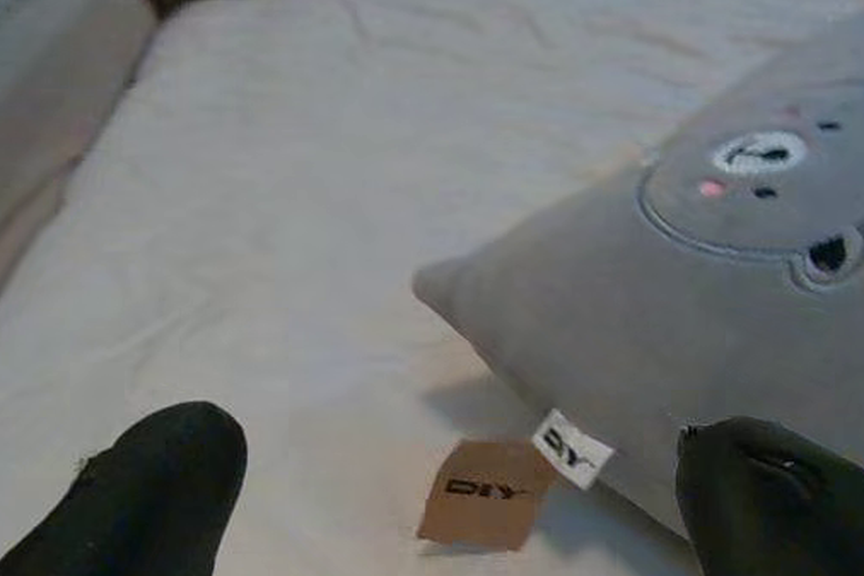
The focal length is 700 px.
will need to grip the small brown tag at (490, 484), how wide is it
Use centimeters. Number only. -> 4.0
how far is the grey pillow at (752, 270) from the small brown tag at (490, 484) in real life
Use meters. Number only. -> 0.111
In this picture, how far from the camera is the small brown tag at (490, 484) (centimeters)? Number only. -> 24.8
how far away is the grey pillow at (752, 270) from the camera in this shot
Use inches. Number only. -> 7.0
